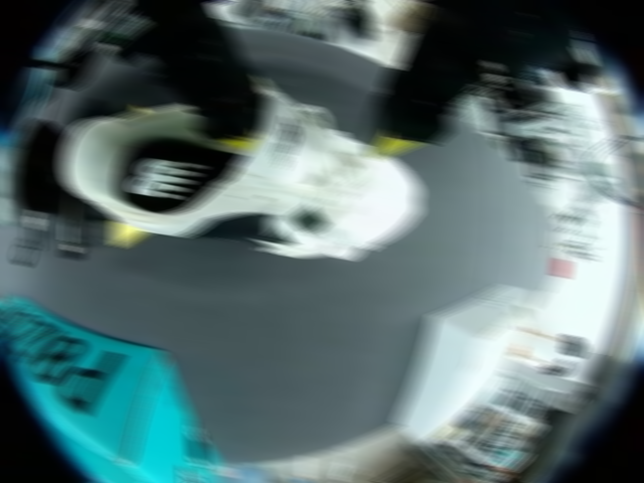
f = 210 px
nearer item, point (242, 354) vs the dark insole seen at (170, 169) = the dark insole seen at (170, 169)
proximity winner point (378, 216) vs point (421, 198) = point (378, 216)
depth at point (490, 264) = 15 inches
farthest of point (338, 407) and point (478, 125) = point (478, 125)
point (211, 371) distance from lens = 7 inches
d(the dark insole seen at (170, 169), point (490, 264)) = 22 inches
